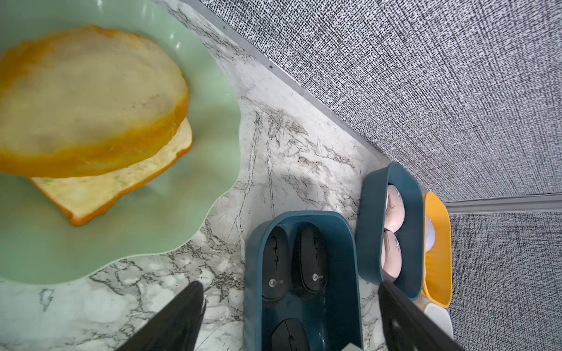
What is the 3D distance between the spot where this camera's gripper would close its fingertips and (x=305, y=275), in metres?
0.193

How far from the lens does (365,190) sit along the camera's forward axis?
1.361 feet

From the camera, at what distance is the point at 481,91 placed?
344 mm

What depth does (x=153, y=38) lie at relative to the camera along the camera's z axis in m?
0.190

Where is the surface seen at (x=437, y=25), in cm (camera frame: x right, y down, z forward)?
(21.1, -20.1, 27.5)

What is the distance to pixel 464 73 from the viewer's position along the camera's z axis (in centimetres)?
32.5

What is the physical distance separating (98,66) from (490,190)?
89.6cm

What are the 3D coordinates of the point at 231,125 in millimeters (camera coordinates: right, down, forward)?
(-60, -55, 215)

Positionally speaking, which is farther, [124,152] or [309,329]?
[309,329]

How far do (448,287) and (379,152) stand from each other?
13.80 inches

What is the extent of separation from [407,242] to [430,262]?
6.24 inches

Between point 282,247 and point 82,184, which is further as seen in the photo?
point 282,247

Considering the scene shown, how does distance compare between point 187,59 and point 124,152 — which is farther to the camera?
point 187,59

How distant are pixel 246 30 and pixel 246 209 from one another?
275 mm

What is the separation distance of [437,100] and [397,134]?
0.106 metres

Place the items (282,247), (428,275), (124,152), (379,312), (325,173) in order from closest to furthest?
(124,152) < (282,247) < (325,173) < (379,312) < (428,275)

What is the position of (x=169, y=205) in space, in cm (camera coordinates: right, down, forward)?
(-11.9, 2.5, 19.9)

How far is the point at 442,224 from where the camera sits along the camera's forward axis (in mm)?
531

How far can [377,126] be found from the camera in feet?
1.519

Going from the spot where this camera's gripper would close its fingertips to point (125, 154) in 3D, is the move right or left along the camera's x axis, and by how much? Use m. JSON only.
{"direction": "left", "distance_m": 0.123}

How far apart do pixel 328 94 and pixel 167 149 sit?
1.068 ft

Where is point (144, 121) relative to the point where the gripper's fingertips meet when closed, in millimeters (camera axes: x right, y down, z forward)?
(-108, -91, 54)

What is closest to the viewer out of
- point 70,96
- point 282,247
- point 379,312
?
point 70,96

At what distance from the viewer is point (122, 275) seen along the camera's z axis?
187 mm

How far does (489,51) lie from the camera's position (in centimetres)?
28.9

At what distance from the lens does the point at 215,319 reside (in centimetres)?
22.7

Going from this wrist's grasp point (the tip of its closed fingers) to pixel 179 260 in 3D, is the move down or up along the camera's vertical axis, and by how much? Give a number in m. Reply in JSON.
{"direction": "down", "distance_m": 0.034}
